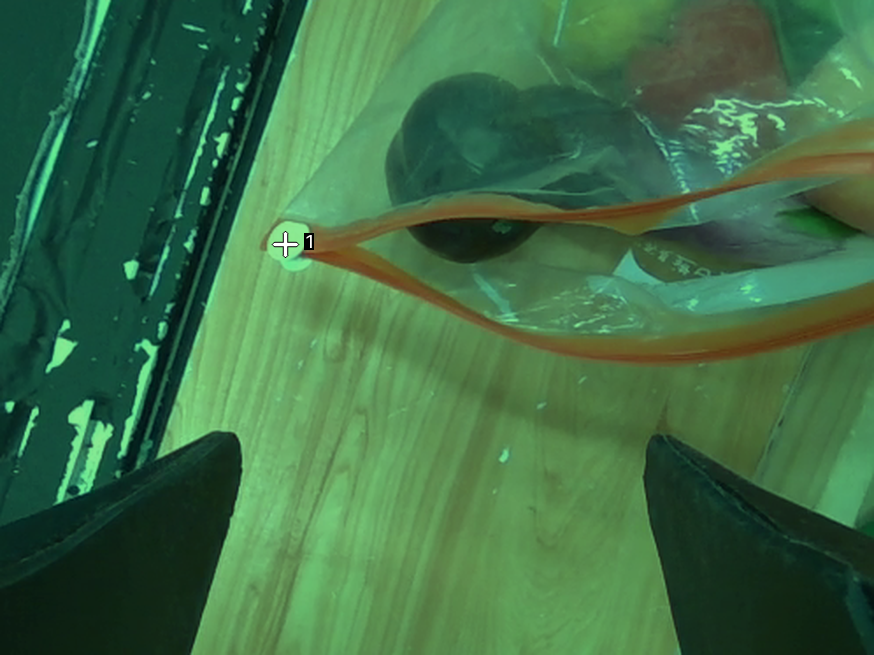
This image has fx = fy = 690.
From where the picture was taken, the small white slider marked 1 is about 23 cm away.
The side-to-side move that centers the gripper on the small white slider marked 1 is 5 cm to the left.
